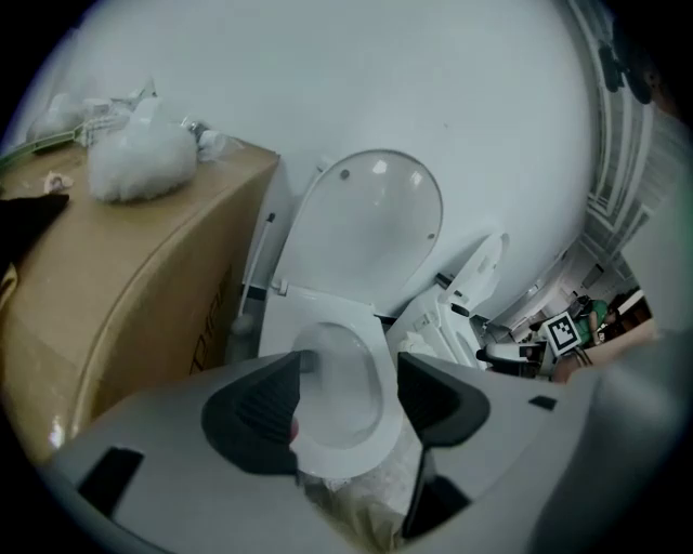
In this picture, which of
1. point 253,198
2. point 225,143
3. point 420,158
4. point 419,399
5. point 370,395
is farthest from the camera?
point 420,158

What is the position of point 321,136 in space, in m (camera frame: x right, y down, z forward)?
(-0.077, -0.393, 0.375)

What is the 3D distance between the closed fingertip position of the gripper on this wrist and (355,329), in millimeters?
352

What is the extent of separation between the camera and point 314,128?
35.5 cm

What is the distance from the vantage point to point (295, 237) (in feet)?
1.059

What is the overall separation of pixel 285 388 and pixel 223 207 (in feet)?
0.641

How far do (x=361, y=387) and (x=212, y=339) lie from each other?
381mm

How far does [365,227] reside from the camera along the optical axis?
350 mm

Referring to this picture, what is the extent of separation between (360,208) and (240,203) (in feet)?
0.720

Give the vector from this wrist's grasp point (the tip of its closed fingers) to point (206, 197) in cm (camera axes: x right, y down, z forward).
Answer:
(-15.5, -13.5, 1.8)

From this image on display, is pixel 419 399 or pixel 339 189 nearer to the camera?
pixel 419 399

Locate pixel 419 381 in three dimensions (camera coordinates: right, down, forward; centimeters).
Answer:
(3.4, 5.0, 6.7)

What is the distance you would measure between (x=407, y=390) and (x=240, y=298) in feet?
2.767

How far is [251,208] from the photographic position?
0.317m

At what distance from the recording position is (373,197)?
0.310 meters

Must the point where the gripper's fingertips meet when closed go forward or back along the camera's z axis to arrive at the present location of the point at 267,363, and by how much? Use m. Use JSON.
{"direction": "back", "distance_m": 0.040}

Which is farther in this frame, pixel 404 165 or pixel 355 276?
pixel 355 276

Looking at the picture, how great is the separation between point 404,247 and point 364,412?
0.441 meters

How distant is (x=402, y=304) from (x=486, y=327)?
1830 mm

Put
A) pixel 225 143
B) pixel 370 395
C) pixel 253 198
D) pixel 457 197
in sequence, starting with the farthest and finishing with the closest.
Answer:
pixel 457 197
pixel 370 395
pixel 253 198
pixel 225 143

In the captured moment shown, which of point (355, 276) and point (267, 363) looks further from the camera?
point (355, 276)

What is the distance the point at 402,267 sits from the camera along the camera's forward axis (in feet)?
1.492

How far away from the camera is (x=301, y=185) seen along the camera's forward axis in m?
0.463

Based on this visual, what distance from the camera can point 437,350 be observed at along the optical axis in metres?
0.722

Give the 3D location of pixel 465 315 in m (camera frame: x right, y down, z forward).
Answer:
(0.708, 0.239, 0.859)

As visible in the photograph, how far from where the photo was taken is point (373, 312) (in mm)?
521

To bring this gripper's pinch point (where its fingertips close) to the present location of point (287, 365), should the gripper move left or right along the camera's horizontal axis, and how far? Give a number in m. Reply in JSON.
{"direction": "left", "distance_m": 0.040}
